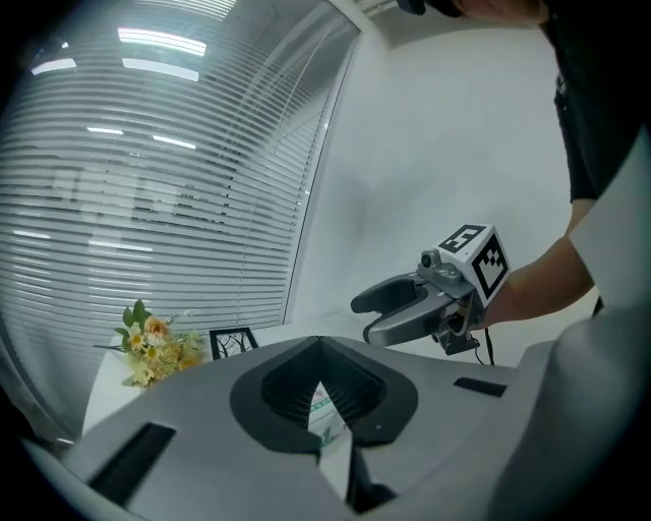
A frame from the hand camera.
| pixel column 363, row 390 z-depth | 6.2cm. |
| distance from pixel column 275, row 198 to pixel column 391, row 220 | 42.3cm. |
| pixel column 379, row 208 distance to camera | 58.5cm. |
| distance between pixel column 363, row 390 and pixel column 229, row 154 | 49.4cm. |
